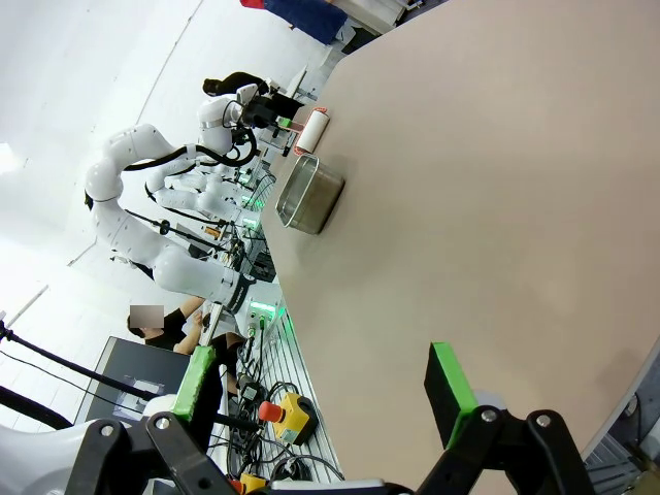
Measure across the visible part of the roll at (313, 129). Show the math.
Physical span ~ 11.8 cm
Edges: (301, 152), (323, 111)
Apparent span = sqrt((323 - 301)**2 + (152 - 111)**2) = 47 px
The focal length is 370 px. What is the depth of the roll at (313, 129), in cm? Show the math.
Distance from the camera = focal length * physical span / apparent span = 370 * 11.8 / 47 = 92.9 cm
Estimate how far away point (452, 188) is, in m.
0.339
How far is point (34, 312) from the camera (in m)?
3.454
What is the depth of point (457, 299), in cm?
27.7
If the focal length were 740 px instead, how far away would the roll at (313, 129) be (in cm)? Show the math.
Distance from the camera = focal length * physical span / apparent span = 740 * 11.8 / 47 = 185.8 cm
